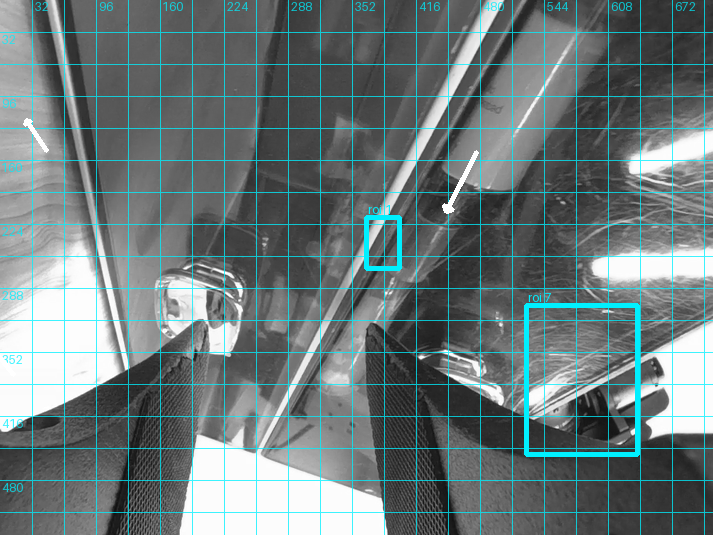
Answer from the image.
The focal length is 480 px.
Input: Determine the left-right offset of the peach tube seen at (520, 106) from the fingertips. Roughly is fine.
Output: Right: 5 cm.
